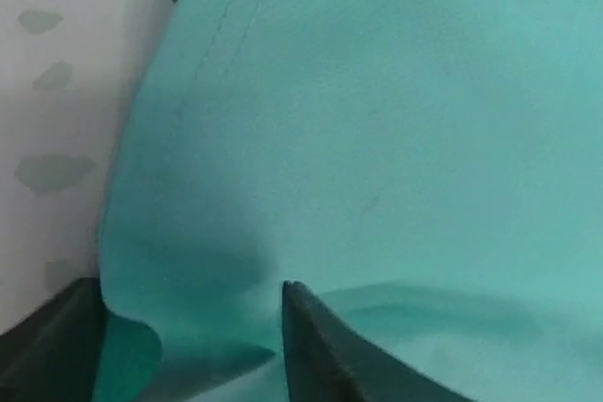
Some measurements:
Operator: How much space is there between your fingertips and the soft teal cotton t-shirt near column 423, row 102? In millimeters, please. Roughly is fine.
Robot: 74 mm
